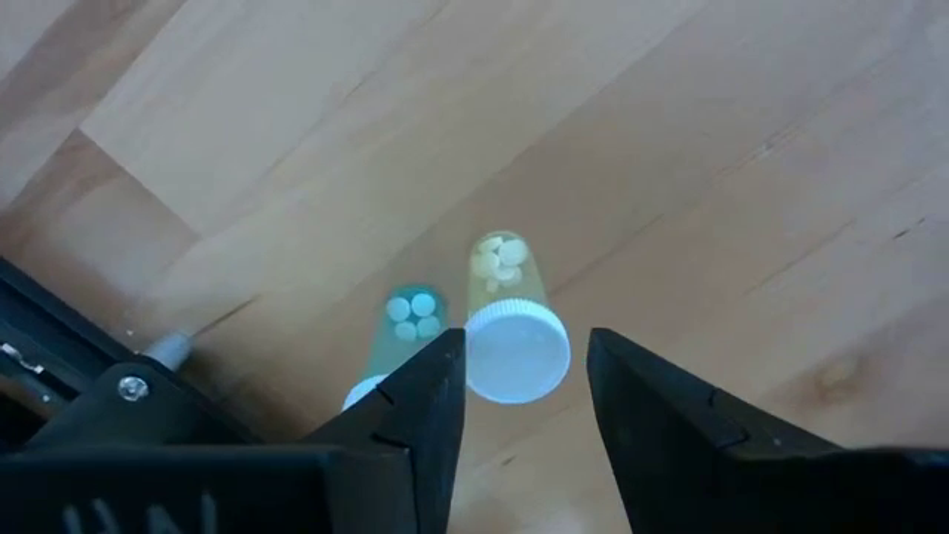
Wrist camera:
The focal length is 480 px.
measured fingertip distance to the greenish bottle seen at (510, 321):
9 millimetres.
